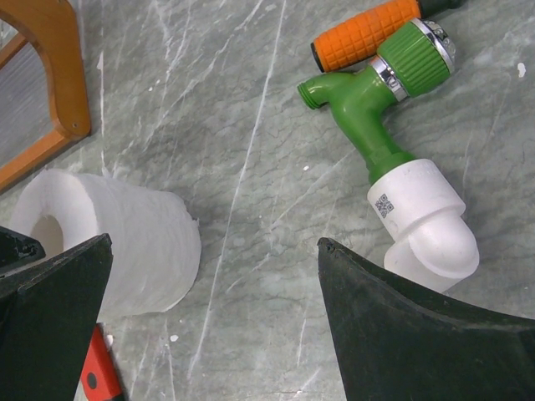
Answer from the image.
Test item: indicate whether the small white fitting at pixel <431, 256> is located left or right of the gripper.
right
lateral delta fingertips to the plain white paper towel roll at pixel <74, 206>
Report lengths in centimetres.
left by 8.7 centimetres
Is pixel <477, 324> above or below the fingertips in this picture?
below
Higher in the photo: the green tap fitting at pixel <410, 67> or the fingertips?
the green tap fitting at pixel <410, 67>
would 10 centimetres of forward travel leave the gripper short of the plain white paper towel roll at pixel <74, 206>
no
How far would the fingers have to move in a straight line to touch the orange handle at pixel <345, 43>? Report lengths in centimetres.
16.0 centimetres
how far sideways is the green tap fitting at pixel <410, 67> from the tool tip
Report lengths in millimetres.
right by 105 millimetres
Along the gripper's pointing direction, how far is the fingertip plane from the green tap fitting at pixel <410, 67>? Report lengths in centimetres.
9.9 centimetres
